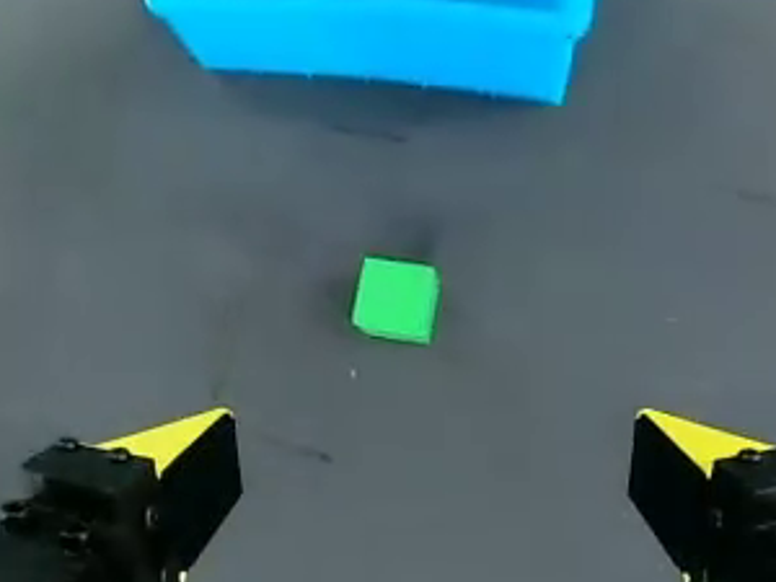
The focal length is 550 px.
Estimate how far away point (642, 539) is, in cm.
20.5
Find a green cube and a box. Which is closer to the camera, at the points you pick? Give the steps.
Green cube: at (394, 303), depth ≈ 21.7 cm
Box: at (373, 40), depth ≈ 25.1 cm
Comparison: 21.7 < 25.1
Answer: green cube
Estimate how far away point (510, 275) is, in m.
0.248
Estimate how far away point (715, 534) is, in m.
0.071
